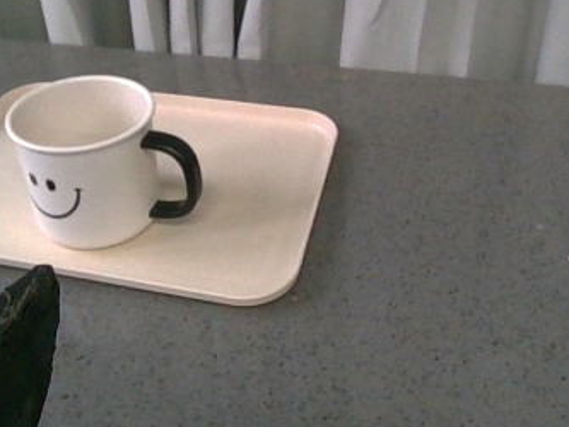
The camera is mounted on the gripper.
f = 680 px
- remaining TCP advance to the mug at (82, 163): 26.4 centimeters.
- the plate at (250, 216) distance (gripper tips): 38.5 centimeters.
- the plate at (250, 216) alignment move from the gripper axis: 3.4 centimeters to the left and 22.1 centimeters down.
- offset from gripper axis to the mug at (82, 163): 12.9 centimeters to the left and 14.5 centimeters down.
